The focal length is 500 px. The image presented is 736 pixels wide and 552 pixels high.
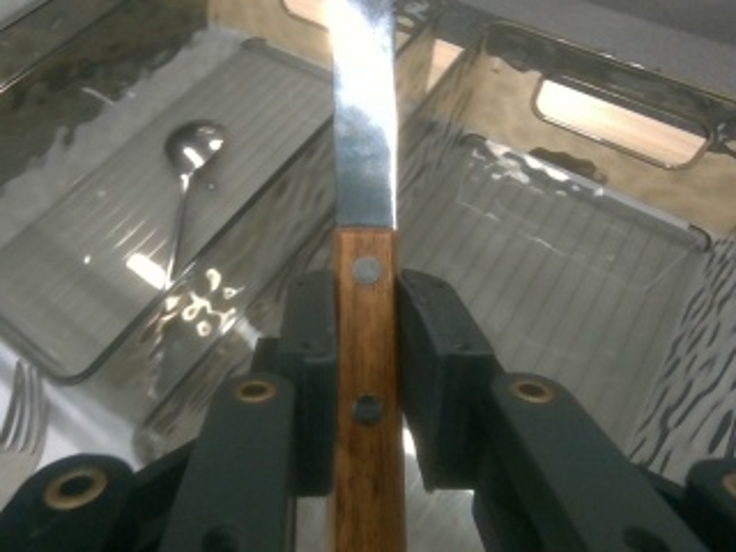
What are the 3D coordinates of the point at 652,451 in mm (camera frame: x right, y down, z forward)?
(111, 69, 207)

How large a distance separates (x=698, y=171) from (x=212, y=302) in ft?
0.815

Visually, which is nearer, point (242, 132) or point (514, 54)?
point (514, 54)

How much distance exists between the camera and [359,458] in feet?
0.263

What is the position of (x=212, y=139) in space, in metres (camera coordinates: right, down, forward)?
(-0.101, -0.089, 0.315)

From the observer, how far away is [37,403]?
0.750ft

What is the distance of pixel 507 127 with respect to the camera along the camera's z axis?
315mm

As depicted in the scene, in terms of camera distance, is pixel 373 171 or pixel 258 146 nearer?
pixel 373 171

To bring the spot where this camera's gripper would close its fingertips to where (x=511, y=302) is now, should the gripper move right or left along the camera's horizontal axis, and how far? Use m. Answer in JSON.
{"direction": "right", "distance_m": 0.076}

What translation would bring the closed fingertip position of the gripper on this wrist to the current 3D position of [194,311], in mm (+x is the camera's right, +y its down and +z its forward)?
(-69, 8, 86)

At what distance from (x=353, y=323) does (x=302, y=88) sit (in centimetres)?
29.8

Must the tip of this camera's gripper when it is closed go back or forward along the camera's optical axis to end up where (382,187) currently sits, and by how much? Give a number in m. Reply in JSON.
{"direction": "back", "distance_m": 0.023}

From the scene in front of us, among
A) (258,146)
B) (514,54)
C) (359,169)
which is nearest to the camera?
(359,169)

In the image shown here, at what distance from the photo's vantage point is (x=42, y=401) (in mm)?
229

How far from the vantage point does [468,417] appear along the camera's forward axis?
0.237ft

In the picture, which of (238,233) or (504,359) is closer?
(238,233)

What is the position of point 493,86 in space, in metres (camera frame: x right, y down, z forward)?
(0.071, -0.109, 0.295)

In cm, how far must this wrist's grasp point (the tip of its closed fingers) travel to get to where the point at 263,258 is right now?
12.9

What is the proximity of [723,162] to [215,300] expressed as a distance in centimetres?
25.0

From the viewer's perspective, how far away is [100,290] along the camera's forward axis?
0.258 m

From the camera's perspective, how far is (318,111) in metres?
0.333

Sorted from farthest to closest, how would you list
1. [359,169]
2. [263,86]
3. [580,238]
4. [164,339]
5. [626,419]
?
[263,86] → [580,238] → [626,419] → [164,339] → [359,169]

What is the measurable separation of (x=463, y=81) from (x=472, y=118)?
0.159 feet

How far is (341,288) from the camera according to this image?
0.085 m

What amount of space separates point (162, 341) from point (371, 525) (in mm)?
139

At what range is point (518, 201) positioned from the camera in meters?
0.304
